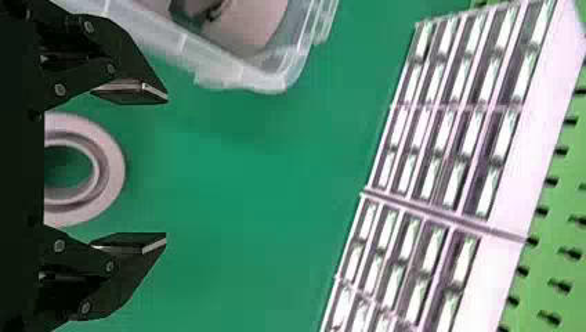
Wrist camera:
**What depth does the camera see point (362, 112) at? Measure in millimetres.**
524

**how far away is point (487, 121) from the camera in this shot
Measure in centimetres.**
41.8

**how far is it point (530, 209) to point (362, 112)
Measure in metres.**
0.301

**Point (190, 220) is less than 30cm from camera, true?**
no

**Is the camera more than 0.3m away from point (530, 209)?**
yes

